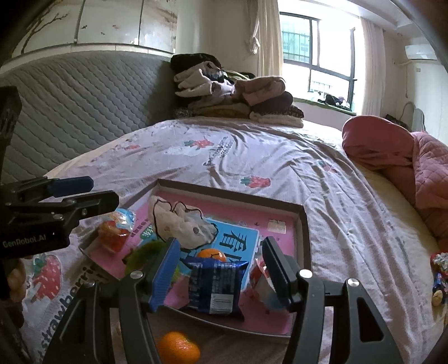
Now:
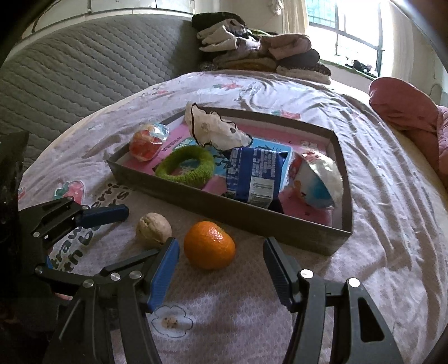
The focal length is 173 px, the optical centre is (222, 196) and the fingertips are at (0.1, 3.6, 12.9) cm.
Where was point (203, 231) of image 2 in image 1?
[172, 346]
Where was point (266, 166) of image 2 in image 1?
[226, 282]
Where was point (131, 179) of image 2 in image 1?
[103, 269]
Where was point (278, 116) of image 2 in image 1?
[246, 193]
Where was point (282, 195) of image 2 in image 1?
[244, 295]
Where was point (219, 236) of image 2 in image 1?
[185, 349]
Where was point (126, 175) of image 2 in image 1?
[98, 265]
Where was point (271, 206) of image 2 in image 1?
[231, 314]
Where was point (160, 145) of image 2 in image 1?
[127, 236]
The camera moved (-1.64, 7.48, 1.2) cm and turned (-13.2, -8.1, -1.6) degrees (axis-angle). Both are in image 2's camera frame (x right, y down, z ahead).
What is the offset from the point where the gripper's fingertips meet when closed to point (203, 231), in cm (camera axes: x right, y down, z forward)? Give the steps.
Match in image 1: (172, 346)
Lens distortion: too large to triangulate
Estimated depth ≈ 12.3 cm
Right of the camera = (x − centre x) × depth ÷ focal length = (203 − 222) × 12.3 ÷ 173 = -1.4 cm
Down from the camera = (y − centre y) × depth ÷ focal length = (231 − 196) × 12.3 ÷ 173 = 2.5 cm
From the fingertips = (right, down, depth) − fingertips = (-1.4, 2.5, 12.3) − (0.1, 3.6, 12.9) = (-1.5, -1.1, -0.6) cm
Would the fingertips close on that exact spot? maybe
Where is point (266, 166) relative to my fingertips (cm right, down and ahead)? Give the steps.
Match in image 1: (226, 282)
Lens distortion: too large to triangulate
Estimated depth ≈ 15.4 cm
Right of the camera ≈ 4.1 cm
Down from the camera ≈ -2.8 cm
From the fingertips = (right, down, depth) − fingertips = (4.1, -2.8, 15.4) − (0.1, 3.6, 12.9) = (4.0, -6.4, 2.5) cm
Would the fingertips close on that exact spot? no
